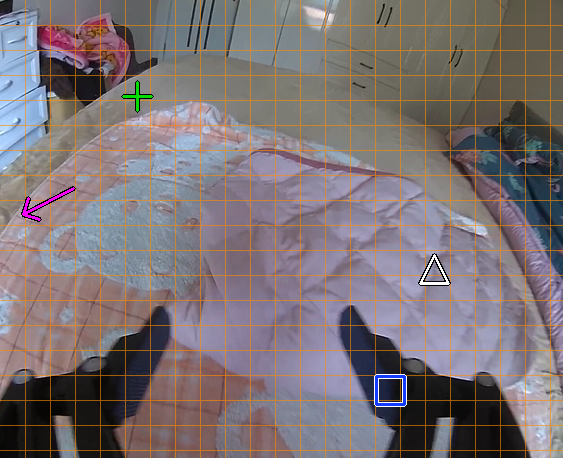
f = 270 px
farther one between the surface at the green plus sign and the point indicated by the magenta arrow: surface at the green plus sign
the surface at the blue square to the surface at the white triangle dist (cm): 24
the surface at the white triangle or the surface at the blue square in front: surface at the blue square
